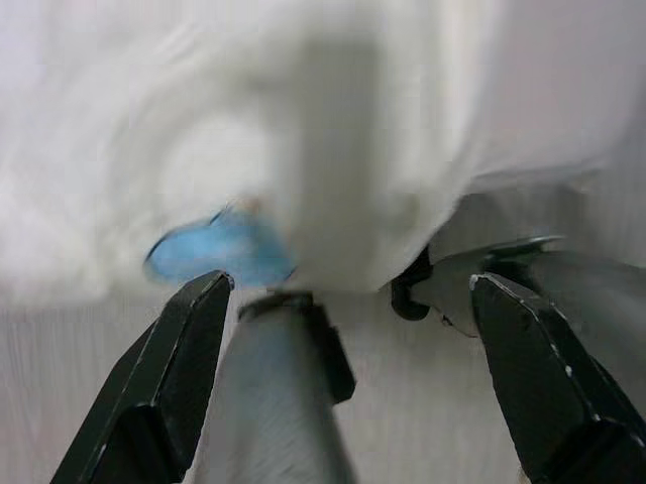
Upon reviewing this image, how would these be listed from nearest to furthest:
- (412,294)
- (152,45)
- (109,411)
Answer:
(109,411), (152,45), (412,294)

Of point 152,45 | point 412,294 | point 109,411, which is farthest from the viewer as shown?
point 412,294

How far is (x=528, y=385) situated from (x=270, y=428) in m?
0.135

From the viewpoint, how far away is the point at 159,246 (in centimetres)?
20.1

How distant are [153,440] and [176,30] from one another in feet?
0.494

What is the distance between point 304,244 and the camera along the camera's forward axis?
21.5 cm

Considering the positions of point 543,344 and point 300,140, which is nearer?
point 543,344

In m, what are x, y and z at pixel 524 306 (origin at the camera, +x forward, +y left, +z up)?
(0.087, -0.042, -0.014)

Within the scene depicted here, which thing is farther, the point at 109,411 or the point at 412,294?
the point at 412,294

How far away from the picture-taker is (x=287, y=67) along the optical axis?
0.167m

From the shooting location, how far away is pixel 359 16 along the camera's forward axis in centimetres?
17.0

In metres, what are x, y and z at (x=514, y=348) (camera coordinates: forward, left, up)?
(0.088, -0.040, -0.023)

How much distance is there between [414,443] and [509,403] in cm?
69.0

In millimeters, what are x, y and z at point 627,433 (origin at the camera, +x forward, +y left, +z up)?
(63, -46, -29)

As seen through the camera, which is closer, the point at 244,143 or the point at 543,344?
the point at 543,344

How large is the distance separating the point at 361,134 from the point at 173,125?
81mm

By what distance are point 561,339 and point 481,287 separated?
32mm

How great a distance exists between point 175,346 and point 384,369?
631mm

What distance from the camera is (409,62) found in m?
0.185

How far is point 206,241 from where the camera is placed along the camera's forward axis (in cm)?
20.3

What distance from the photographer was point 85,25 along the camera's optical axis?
0.516 ft

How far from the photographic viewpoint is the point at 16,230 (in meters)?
0.190

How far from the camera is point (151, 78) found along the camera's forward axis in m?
0.163
